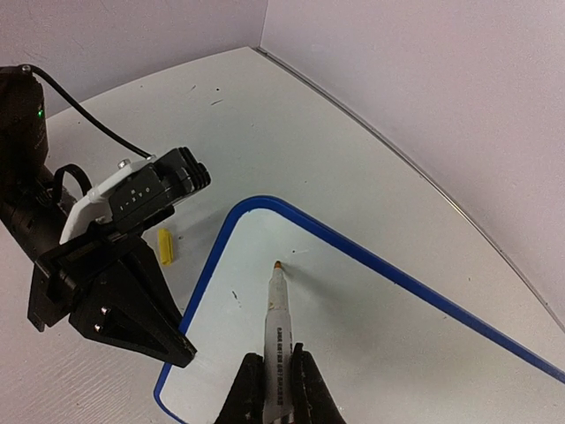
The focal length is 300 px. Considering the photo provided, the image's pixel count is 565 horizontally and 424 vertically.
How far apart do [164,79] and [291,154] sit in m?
0.283

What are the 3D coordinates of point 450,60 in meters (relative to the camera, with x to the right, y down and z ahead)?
(0.266, -0.231, 0.371)

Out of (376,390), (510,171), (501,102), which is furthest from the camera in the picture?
(510,171)

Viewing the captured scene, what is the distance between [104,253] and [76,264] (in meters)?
0.022

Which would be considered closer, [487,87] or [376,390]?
[376,390]

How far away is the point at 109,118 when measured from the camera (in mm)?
421

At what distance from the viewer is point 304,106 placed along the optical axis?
0.518 metres

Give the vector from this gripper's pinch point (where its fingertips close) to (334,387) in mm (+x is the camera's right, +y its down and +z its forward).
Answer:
(31, 49, 59)

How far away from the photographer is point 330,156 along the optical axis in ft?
1.494

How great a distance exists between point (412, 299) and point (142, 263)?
0.516 feet

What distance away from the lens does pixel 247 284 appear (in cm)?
15.3

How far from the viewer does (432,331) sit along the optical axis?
5.09 inches

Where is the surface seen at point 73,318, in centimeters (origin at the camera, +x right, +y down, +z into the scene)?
(-13.2, 6.9, 16.0)

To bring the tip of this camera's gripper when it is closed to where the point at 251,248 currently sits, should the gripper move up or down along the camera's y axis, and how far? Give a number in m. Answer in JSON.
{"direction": "up", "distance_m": 0.034}

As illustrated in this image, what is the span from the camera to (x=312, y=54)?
568 mm

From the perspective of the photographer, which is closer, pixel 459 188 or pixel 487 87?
pixel 487 87

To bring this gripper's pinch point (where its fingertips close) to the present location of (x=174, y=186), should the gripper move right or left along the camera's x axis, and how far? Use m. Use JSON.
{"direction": "left", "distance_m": 0.050}

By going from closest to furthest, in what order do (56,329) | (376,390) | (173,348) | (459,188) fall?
(376,390) → (173,348) → (56,329) → (459,188)

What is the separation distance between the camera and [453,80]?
0.386m

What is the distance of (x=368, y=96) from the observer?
52.5cm

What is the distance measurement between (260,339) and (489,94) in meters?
0.450

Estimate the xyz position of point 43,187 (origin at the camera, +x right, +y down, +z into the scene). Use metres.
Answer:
(-0.159, -0.017, 0.165)

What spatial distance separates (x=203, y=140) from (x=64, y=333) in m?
0.316

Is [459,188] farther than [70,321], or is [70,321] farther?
[459,188]

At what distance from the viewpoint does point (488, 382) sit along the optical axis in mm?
125

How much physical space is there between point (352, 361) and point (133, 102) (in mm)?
493

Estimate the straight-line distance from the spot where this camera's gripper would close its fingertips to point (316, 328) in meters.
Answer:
0.057
